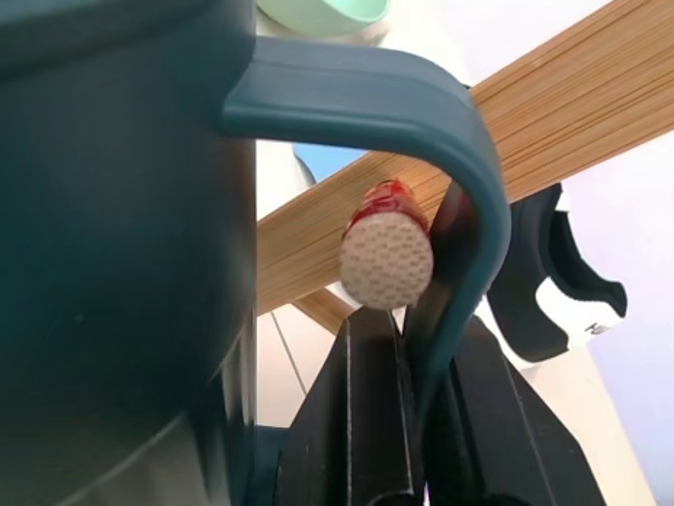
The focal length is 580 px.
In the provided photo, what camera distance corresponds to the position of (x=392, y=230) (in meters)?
0.069

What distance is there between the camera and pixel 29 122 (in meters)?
0.050

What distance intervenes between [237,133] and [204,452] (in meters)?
0.047

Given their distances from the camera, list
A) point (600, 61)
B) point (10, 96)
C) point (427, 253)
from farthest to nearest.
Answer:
1. point (600, 61)
2. point (427, 253)
3. point (10, 96)

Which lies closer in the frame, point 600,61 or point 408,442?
point 408,442

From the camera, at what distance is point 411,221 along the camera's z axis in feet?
0.228

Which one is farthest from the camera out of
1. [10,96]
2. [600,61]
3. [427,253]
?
[600,61]

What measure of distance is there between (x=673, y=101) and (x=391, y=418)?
3.13 inches

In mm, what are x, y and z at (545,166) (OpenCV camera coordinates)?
(41, -17, 114)

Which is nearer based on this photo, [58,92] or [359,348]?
[58,92]

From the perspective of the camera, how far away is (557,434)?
0.210 ft

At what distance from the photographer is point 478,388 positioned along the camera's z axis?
6.7cm

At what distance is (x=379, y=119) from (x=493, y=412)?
0.035 m

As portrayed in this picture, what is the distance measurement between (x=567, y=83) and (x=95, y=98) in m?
0.086

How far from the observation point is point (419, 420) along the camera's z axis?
73 mm

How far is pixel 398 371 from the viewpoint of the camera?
7.1cm

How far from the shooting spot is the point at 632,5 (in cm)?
9.8

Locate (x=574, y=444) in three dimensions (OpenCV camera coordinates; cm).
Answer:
(2.7, 2.1, 6.3)

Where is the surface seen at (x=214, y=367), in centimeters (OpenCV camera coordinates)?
(-1.6, 1.5, 7.5)

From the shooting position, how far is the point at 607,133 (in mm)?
107

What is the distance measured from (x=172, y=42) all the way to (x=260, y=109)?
0.010 metres

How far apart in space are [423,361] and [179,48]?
0.045 m

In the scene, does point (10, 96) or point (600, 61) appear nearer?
point (10, 96)
